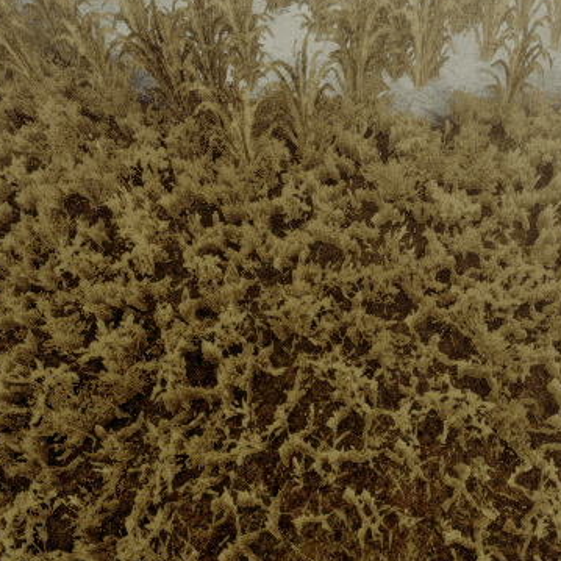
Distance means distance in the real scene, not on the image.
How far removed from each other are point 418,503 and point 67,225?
485 centimetres

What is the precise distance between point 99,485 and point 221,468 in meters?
1.11

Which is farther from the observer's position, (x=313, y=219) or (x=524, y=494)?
(x=313, y=219)

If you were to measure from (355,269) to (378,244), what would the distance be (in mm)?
573

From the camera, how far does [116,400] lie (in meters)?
5.20

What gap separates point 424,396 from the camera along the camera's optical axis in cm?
451

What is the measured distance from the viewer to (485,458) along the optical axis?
4585 mm

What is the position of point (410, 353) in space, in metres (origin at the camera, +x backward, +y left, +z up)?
(-5.11, -1.34, -0.72)

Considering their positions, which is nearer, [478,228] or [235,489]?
[235,489]

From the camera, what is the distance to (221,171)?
5.70m

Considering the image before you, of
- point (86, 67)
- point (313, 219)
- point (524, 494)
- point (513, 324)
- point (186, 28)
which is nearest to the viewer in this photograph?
point (524, 494)

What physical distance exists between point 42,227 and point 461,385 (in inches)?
186

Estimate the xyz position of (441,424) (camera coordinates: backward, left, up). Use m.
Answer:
(-4.77, -1.53, -1.31)

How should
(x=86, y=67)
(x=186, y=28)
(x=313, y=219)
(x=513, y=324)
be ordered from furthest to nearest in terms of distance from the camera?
1. (x=86, y=67)
2. (x=186, y=28)
3. (x=313, y=219)
4. (x=513, y=324)

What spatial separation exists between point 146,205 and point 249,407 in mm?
2481

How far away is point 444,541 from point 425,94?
559 centimetres

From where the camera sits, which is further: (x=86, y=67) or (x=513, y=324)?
(x=86, y=67)

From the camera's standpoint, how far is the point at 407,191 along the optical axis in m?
5.79

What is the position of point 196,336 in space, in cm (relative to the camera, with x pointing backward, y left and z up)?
(-528, 79, -51)

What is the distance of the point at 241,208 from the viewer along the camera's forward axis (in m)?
5.92

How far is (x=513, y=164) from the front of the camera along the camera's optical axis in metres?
5.59

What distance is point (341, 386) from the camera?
475 centimetres

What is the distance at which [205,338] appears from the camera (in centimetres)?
550
